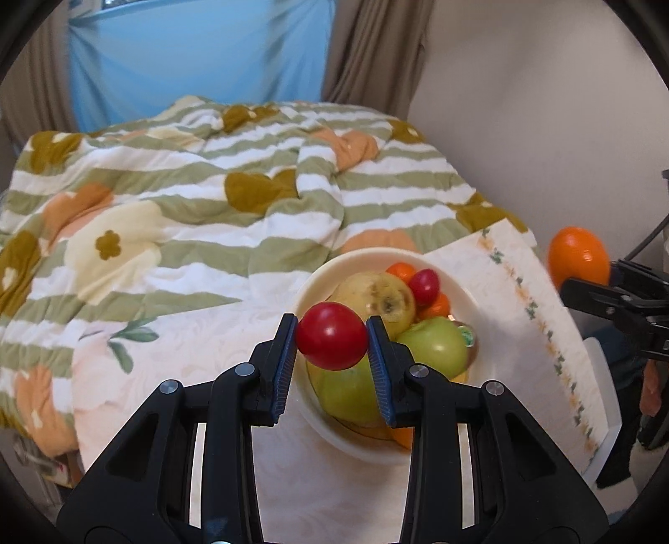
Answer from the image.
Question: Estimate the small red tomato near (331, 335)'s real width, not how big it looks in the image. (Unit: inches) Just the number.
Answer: 1.3

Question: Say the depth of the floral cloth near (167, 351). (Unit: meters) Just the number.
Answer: 0.186

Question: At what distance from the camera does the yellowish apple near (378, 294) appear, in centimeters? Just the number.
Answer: 18.4

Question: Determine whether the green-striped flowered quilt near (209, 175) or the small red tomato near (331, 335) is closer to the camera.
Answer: small red tomato

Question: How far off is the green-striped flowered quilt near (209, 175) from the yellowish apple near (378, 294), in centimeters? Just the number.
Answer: 53.4

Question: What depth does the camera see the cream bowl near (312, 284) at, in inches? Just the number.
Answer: 8.6

